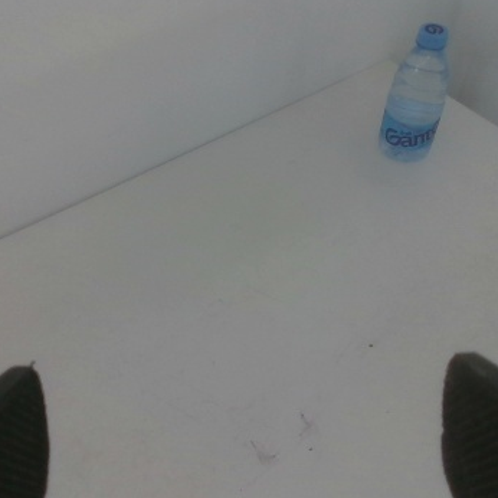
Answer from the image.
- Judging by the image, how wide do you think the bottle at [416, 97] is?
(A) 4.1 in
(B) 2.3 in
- B
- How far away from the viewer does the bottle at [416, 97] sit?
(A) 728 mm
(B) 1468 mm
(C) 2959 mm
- A
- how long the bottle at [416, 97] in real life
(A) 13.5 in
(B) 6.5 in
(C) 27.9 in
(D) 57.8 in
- B
